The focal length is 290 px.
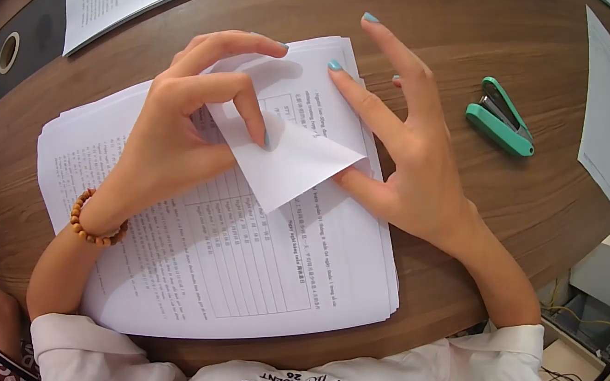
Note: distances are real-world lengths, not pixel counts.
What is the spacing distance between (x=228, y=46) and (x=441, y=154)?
5.82 inches

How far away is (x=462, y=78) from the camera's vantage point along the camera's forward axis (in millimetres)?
235

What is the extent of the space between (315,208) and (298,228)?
0.061 feet

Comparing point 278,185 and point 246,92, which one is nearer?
point 246,92

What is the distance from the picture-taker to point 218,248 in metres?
0.199

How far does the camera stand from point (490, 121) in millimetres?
222

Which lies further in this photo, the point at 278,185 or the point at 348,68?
the point at 348,68

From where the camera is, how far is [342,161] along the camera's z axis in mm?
177

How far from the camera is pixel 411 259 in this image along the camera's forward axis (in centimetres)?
25.9

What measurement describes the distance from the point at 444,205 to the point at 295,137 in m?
0.107

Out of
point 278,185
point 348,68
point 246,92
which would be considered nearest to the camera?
point 246,92

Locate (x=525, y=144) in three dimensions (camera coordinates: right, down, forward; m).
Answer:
(0.227, -0.039, 0.225)

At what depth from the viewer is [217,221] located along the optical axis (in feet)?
0.643

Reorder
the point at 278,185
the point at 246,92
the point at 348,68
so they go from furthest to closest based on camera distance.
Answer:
1. the point at 348,68
2. the point at 278,185
3. the point at 246,92

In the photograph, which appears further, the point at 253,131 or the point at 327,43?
the point at 327,43

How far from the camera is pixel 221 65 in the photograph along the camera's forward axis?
0.609 ft

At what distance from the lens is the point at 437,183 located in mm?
165

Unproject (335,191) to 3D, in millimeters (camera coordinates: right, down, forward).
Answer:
(21, 1, 194)

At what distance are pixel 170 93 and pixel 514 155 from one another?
31.7 centimetres

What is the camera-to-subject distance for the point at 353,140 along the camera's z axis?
0.193m

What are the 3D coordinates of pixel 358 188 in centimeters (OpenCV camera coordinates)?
(3.4, -0.1, 18.0)

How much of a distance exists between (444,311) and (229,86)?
305mm

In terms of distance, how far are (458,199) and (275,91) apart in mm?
147
